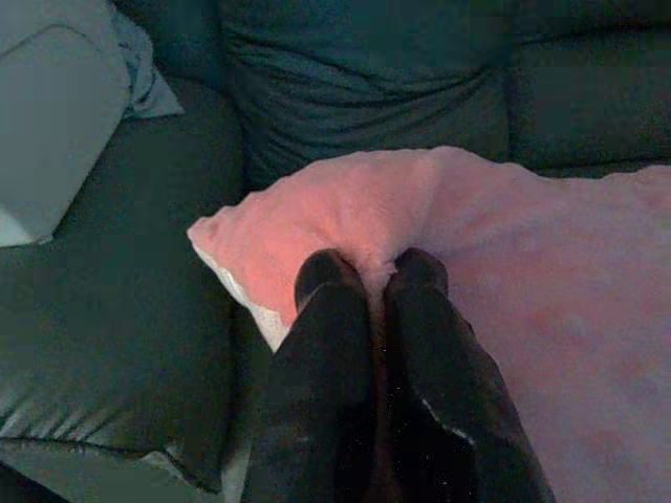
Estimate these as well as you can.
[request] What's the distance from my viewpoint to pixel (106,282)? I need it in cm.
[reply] 36 cm from the camera.
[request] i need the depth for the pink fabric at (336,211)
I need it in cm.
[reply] Roughly 11 cm from the viewpoint.
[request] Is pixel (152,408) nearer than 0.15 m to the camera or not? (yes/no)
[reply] no
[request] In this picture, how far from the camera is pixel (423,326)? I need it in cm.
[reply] About 7 cm from the camera.
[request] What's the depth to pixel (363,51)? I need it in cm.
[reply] Approximately 68 cm.
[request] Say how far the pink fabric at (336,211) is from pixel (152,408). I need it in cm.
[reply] My estimate is 28 cm.
